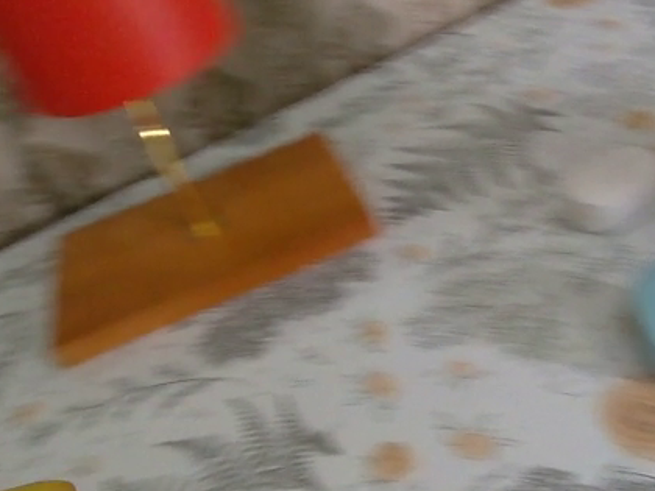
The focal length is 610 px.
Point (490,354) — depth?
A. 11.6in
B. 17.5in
A
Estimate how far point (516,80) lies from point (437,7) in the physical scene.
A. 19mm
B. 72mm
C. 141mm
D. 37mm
C
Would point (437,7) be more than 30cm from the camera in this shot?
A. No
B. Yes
B
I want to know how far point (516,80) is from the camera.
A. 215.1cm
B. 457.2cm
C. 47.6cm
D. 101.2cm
C
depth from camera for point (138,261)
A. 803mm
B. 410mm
B
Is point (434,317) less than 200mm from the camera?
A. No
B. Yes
A
